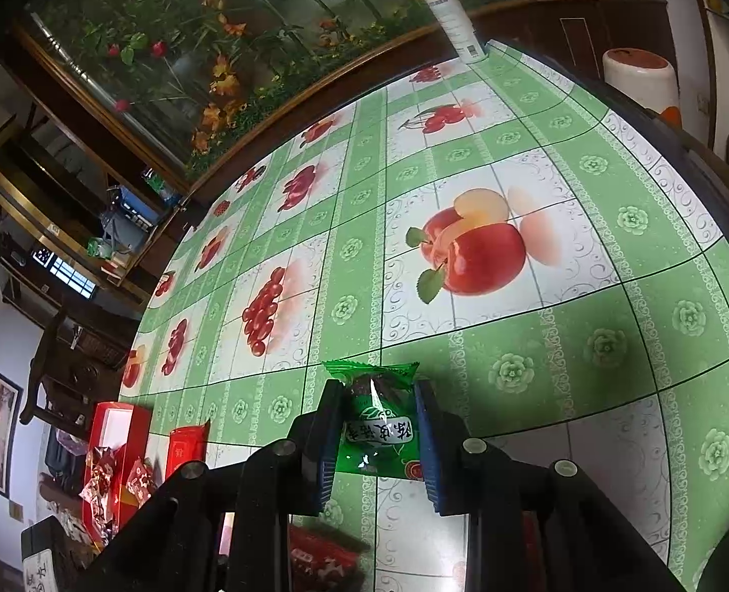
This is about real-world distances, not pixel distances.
**Tell me the distance between point [526, 301] and point [375, 343].**
9.2 centimetres

**between point [285, 131] and point [365, 570] which is further from camera**
Point [285, 131]

**Not the pixel distance, the real one: how far is point [377, 354] from point [418, 176]?**
16.3 centimetres

**What's the distance from my viewpoint to point [377, 354]?**
18.2 centimetres

**What's the camera's distance to point [526, 301]?**
14.6 centimetres

**Point [285, 131] and point [365, 570]: distance?**
135.7 centimetres

**What depth would a depth sensor at the camera report for point [171, 238]?**
140.0 centimetres

**Between point [375, 343] and point [418, 176], which is further from where the shot was taken?**
Point [418, 176]

